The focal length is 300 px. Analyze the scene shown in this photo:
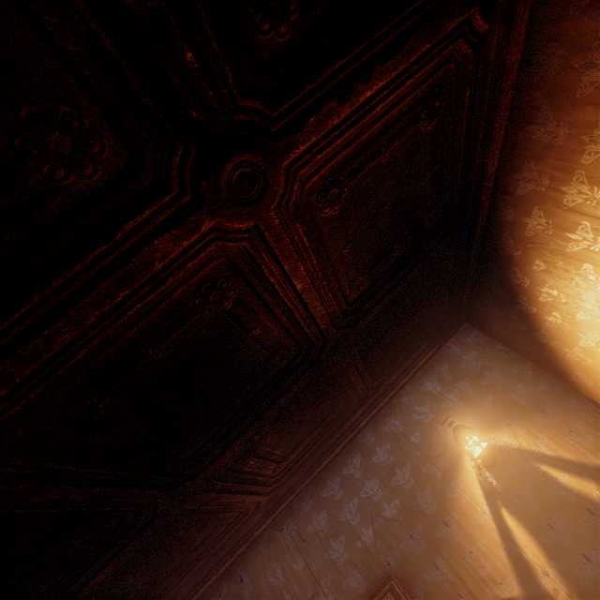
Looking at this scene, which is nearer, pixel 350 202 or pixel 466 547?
pixel 350 202

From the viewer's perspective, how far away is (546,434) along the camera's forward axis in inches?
143

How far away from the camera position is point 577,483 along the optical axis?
131 inches

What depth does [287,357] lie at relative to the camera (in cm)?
245

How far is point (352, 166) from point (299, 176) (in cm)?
39

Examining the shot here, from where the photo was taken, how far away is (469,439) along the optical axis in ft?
11.9

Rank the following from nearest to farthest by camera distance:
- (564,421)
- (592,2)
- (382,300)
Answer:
(592,2) < (382,300) < (564,421)

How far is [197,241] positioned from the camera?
142 centimetres

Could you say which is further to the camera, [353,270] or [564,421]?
[564,421]

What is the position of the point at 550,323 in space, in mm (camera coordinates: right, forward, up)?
(2766, 3309, -264)

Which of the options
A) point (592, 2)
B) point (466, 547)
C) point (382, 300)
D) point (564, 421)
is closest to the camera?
point (592, 2)

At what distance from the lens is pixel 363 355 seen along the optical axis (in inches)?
134

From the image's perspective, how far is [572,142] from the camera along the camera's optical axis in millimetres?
2006

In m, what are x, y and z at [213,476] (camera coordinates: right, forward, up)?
(-0.80, 2.77, -1.63)

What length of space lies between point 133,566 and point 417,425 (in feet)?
11.5

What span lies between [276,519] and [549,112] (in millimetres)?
5118

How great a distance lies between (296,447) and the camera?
3.67 meters

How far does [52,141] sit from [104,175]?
16 centimetres

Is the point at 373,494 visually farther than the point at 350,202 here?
Yes

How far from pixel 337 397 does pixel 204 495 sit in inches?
67.2

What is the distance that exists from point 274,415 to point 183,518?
1.30 metres

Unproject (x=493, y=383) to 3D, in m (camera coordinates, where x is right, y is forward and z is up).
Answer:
(2.64, 4.09, -1.14)

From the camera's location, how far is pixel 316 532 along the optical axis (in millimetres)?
3867
